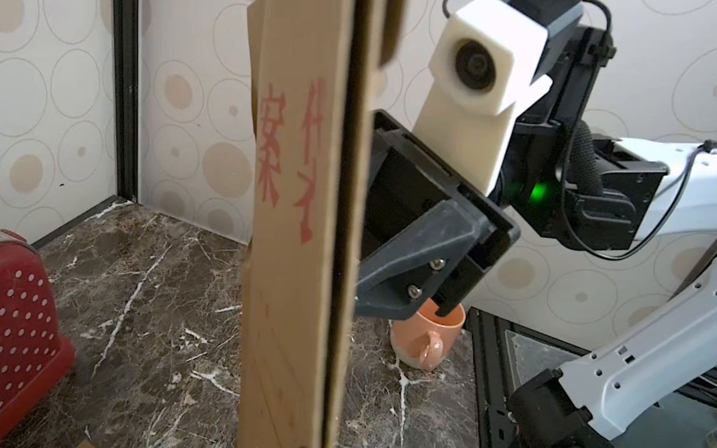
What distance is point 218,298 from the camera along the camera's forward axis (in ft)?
2.088

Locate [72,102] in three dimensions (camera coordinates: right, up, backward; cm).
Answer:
(-48.0, 18.9, -65.3)

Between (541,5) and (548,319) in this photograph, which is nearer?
(541,5)

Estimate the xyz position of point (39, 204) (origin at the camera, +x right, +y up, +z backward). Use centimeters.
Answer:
(-53.0, 2.9, -63.8)

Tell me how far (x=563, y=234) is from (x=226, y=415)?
1.332ft

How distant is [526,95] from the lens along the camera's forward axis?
18.3 cm

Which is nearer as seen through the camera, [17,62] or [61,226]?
[17,62]

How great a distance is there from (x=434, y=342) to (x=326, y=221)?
545 millimetres

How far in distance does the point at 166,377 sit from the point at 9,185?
377 millimetres

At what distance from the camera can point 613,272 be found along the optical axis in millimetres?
740

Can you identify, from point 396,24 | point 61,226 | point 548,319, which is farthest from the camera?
point 548,319

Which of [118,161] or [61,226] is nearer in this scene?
[61,226]

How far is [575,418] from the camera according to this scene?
46.5cm

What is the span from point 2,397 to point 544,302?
791 mm

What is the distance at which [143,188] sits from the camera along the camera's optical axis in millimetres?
854

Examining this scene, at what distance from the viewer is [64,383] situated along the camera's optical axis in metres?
0.452

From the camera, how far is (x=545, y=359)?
2.461 feet

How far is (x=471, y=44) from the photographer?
167 mm

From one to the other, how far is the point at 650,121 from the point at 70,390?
824 millimetres

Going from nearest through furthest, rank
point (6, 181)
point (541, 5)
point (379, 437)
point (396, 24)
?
point (396, 24) → point (541, 5) → point (379, 437) → point (6, 181)

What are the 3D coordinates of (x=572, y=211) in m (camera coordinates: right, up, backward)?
(0.136, 0.007, -0.293)

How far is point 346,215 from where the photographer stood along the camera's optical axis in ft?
0.232

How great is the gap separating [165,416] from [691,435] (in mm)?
769
